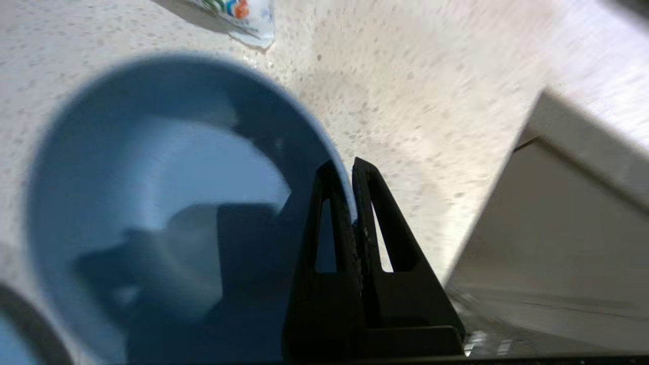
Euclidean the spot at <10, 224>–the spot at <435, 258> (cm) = 23.1
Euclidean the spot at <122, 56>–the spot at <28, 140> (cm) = 7.0
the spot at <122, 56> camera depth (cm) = 19.6
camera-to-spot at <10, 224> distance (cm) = 17.4
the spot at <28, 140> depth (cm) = 18.0
